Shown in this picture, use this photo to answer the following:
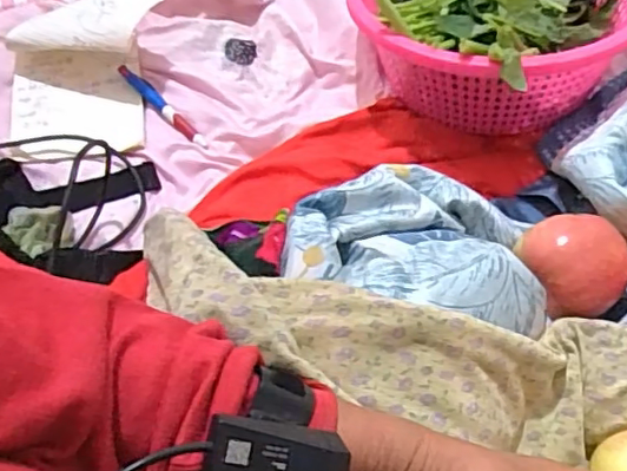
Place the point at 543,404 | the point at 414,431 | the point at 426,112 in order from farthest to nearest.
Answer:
1. the point at 426,112
2. the point at 543,404
3. the point at 414,431

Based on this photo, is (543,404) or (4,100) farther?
(4,100)

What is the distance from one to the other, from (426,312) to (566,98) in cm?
34.9

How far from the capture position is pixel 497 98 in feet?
2.219

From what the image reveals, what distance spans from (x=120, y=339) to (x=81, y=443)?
2.37 inches

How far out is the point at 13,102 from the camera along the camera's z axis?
2.468ft

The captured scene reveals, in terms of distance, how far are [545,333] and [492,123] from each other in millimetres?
277

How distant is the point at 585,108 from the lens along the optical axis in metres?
0.732

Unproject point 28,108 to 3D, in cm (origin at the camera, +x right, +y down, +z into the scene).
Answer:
(-29.8, -13.3, 74.7)

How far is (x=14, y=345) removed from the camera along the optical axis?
0.327 meters

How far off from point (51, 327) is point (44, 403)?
50mm

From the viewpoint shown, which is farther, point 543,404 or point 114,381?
point 543,404

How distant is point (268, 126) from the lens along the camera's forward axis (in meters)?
0.732

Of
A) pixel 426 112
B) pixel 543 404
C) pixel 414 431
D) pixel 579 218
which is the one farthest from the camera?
pixel 426 112

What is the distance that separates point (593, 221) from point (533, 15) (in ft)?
0.828

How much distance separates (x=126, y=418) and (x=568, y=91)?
1.724 ft

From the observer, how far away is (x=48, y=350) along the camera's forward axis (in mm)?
344

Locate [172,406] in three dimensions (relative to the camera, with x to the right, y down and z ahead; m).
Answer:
(-0.074, 0.091, 0.362)

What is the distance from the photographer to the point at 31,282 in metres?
0.381

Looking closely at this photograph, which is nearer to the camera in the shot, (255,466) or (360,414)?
(255,466)

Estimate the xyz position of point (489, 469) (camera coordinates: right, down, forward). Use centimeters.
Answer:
(9.6, 12.7, 35.8)

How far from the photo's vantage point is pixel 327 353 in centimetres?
43.7

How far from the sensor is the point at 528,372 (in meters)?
0.480
